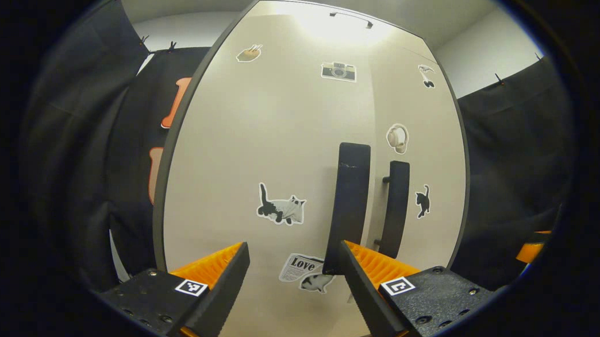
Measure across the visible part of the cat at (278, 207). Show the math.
True size ≈ 5.4 cm
Edge pixels: (260, 200), (304, 217)
Size in pixels = √((304 − 260)² + (217 − 200)²) = 47 px
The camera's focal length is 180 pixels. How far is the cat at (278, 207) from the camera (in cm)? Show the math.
Distance = focal length × true size ÷ size in pixels = 180 × 5.4 ÷ 47 = 20.7 cm
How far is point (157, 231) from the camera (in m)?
0.172
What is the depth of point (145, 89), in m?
0.618
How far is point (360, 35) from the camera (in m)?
0.307
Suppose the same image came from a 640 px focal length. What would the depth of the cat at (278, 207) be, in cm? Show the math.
Distance = focal length × true size ÷ size in pixels = 640 × 5.4 ÷ 47 = 73.5 cm
